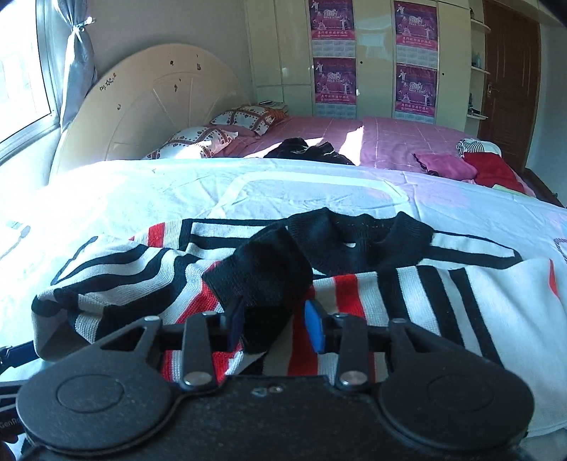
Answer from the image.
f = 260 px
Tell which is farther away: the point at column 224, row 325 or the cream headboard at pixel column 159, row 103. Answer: The cream headboard at pixel column 159, row 103
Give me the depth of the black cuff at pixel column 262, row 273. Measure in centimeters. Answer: 15.9 cm
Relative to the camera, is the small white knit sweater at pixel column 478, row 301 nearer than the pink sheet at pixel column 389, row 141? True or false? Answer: True
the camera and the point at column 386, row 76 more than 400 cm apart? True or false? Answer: False
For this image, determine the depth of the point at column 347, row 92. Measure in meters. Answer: 2.095 m
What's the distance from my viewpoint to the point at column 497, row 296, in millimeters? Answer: 170 mm
